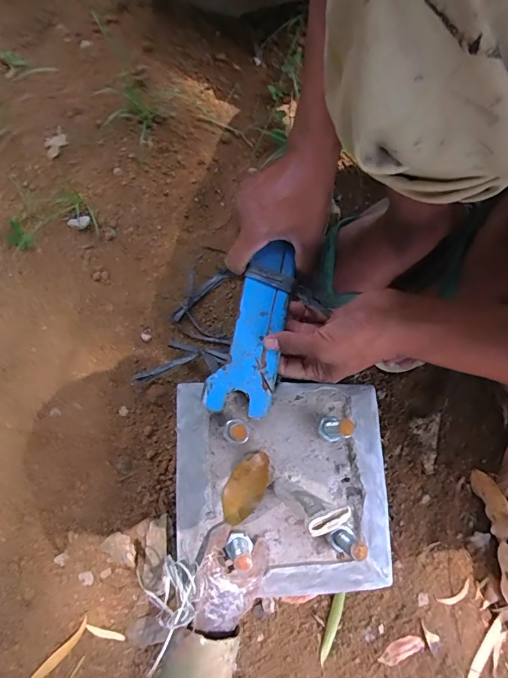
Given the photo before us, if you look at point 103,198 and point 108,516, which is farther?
point 103,198

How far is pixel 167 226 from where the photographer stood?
1.806 ft

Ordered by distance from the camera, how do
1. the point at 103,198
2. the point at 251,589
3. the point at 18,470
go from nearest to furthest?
1. the point at 251,589
2. the point at 18,470
3. the point at 103,198

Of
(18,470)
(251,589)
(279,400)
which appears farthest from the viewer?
(18,470)

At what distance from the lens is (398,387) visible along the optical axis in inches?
20.25

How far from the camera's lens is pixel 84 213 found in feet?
1.761

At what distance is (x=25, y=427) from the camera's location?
486 millimetres

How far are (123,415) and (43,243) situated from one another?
24.1cm

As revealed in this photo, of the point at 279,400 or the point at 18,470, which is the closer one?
the point at 279,400

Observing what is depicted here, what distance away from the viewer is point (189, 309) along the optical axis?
1.719 ft

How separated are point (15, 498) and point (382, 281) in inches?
19.06

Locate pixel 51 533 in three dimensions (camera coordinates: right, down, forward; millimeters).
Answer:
(-224, 215, 464)

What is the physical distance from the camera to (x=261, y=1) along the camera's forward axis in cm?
52.7

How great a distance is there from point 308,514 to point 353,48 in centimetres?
26.5

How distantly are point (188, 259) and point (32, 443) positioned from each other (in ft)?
0.934

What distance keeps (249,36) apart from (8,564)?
2.295 feet

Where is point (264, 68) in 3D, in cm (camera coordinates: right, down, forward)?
(1.5, -36.7, 57.0)

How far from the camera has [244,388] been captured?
412 millimetres

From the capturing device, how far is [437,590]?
18.11 inches

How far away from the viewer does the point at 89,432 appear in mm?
492

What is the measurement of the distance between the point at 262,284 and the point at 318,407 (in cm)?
13.9

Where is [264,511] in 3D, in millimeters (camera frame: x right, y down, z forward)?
(10, 166, 404)

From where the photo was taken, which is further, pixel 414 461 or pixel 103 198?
pixel 103 198
